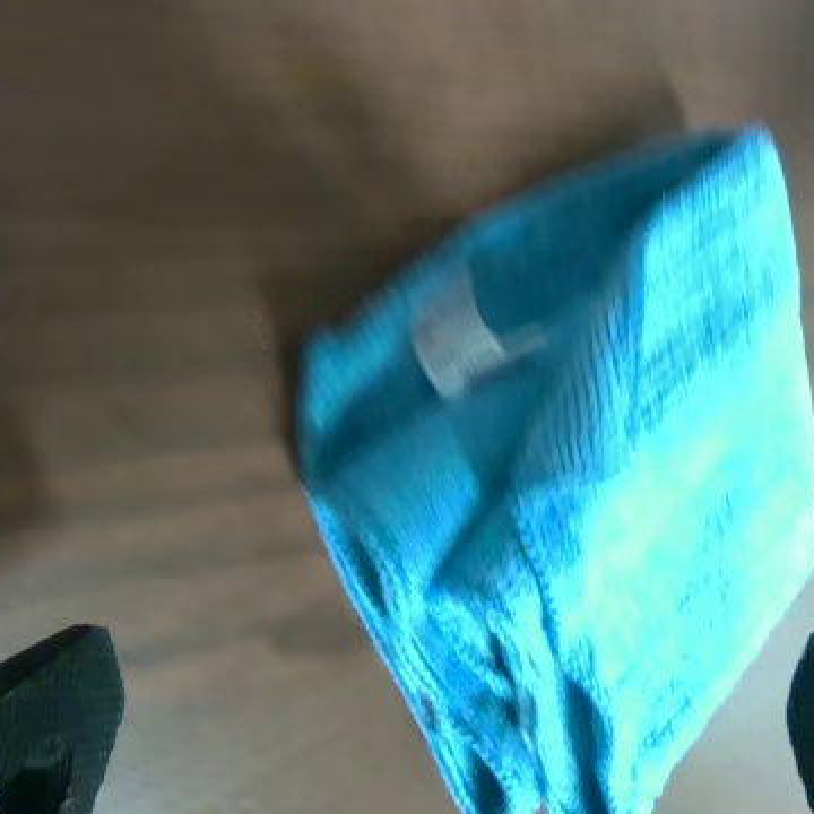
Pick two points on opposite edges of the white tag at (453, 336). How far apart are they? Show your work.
Real size ≈ 1.9 cm
Edges: (435, 301), (476, 379)
Apparent size = √((476 − 435)² + (379 − 301)²) = 88 px
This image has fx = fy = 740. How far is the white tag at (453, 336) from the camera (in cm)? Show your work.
Distance = focal length × real size / apparent size = 740 × 1.9 / 88 = 16.0 cm
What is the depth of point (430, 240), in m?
0.163
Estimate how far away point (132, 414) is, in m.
0.122
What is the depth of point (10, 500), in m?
0.111
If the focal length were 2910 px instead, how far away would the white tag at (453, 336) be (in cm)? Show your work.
Distance = focal length × real size / apparent size = 2910 × 1.9 / 88 = 62.8 cm
